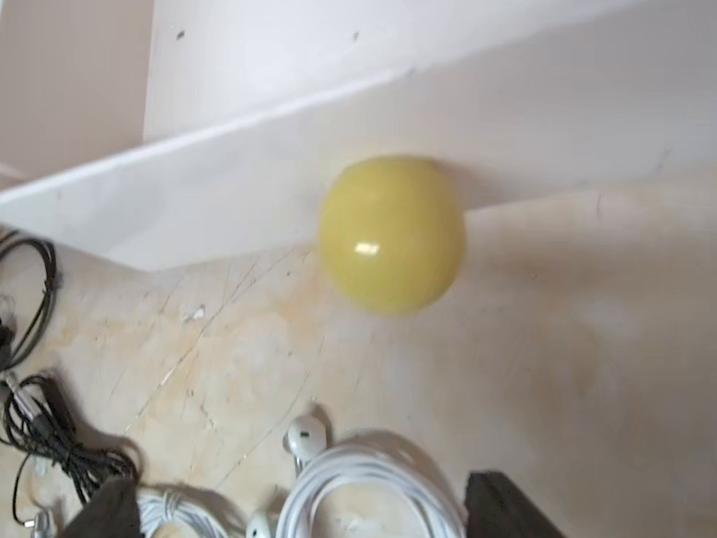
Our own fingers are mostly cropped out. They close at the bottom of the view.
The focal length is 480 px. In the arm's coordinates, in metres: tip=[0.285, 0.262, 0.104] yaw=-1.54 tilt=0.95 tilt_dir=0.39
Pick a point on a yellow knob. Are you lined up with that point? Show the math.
Yellow knob: at (393, 235)
Spot straight below the gripper: (417, 493)
Gap right in the picture ≈ 0.026 m, after correcting for the viewing angle (in raw pixels, the point is left of the landing spot)
Gap up in the picture ≈ 0.044 m
Picture right, in the arm's axes = (cos(yaw), sin(yaw)) = (cos(-1.54), sin(-1.54)) = (0.031, -1.000)
Picture up, in the arm's axes = (-sin(yaw), cos(yaw)) = (1.000, 0.031)
Move = gap right * picture right + gap up * picture up = 0.026 * (0.031, -1.000) + 0.044 * (1.000, 0.031) = (0.045, -0.025) m
New position = tip + move = (0.285, 0.262) + (0.045, -0.025) = (0.330, 0.237) m
Distance to move = sqrt(0.045^2 + (-0.025)^2) = 0.051 m
Lined up (within 0.02 m)? 0.051 >= 0.02, so no
